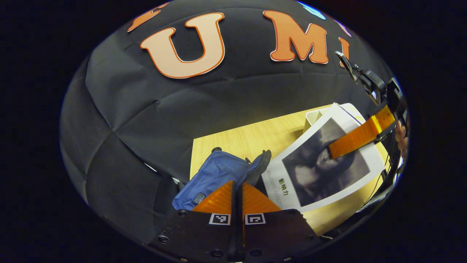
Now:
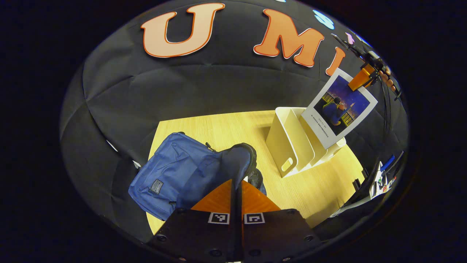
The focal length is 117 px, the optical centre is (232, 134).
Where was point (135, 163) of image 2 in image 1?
[175, 179]
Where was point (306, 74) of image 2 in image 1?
[324, 71]
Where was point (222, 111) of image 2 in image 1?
[253, 121]
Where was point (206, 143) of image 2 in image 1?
[246, 158]
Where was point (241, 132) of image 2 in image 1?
[275, 139]
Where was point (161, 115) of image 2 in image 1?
[195, 134]
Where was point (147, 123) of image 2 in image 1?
[181, 142]
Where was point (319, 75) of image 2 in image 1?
[336, 69]
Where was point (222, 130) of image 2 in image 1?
[258, 140]
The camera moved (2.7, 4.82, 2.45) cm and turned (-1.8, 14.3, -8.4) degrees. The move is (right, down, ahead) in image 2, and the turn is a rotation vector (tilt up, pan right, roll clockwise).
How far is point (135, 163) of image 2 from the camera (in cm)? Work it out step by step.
In image 1: (175, 179)
Lens distortion: too large to triangulate
Estimated depth ~ 58.5 cm
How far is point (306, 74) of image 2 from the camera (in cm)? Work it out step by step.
In image 1: (324, 71)
Lens distortion: too large to triangulate
Estimated depth ~ 49.6 cm
